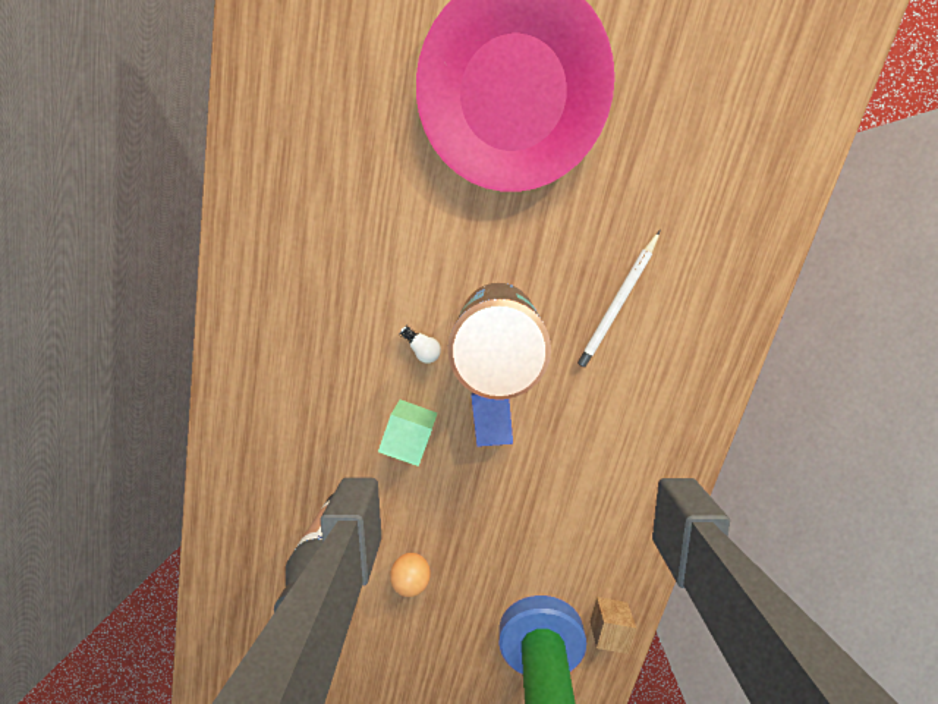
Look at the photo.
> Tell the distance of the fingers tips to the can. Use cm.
16.7
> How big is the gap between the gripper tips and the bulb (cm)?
27.8
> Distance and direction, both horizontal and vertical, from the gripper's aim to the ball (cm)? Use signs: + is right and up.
[-7.5, -24.8]
